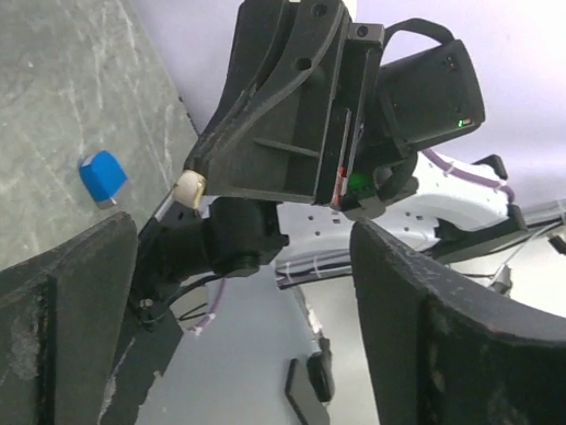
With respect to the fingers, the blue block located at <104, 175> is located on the left.
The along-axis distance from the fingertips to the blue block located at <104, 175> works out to 8.4 inches.
